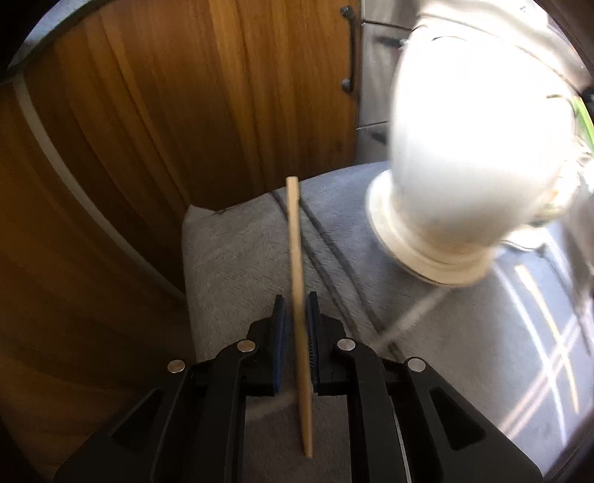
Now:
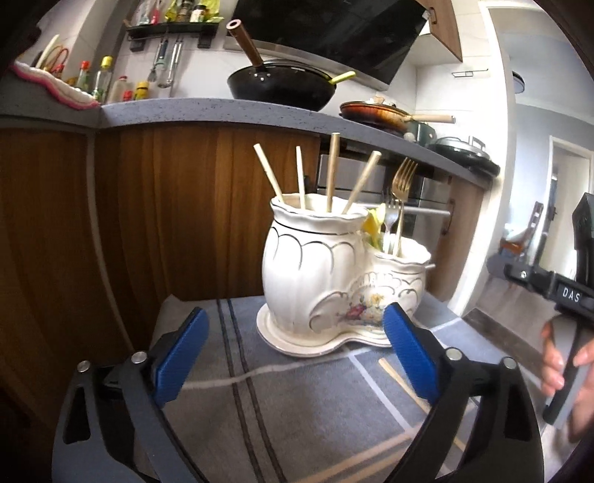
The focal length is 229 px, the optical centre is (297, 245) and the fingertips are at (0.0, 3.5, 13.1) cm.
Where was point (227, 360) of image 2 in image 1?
[342, 315]
